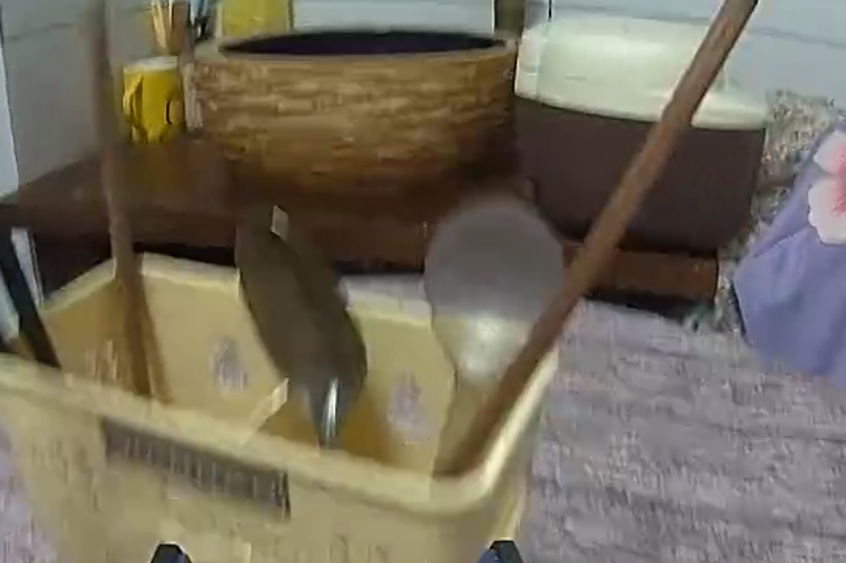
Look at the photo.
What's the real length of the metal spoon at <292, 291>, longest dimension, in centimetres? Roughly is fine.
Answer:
6 centimeters
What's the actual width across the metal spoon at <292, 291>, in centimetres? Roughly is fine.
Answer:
2 centimeters
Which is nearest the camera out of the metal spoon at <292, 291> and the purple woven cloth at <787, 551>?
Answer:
the metal spoon
